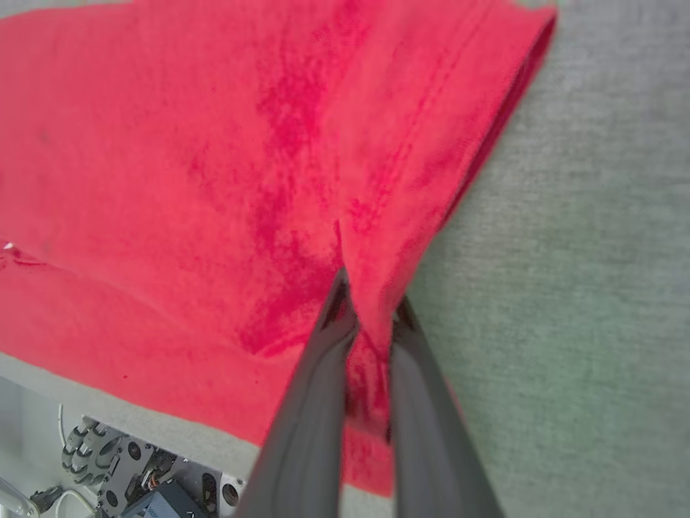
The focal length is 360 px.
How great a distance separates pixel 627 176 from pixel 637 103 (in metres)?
0.017

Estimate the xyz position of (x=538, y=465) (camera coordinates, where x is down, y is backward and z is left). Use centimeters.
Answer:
(5.9, -9.8, -5.6)

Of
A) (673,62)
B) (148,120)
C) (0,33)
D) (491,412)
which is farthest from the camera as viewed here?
(0,33)

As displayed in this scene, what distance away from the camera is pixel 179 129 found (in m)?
0.118

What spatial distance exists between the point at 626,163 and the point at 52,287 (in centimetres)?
21.8

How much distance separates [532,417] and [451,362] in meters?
0.026

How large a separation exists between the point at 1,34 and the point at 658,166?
0.242 meters

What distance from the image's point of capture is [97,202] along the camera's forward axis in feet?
0.450

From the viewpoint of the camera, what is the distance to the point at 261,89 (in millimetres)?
104

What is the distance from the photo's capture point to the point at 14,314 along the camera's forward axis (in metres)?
0.179

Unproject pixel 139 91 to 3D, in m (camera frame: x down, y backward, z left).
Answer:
(-0.057, -0.121, 0.070)

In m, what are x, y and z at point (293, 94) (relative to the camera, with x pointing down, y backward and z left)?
(-0.047, -0.101, 0.015)

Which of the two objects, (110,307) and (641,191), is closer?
(641,191)

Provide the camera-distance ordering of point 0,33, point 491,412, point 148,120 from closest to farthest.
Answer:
point 491,412 < point 148,120 < point 0,33

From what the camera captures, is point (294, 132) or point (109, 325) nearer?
point (294, 132)

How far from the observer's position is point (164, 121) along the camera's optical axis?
0.120 m

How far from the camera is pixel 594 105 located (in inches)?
3.11

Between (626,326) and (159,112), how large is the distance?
15.3 cm

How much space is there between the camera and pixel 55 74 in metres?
0.135

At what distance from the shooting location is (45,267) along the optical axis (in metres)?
0.163

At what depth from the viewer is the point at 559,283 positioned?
88 mm

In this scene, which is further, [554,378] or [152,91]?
[152,91]

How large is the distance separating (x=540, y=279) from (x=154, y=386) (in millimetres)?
150
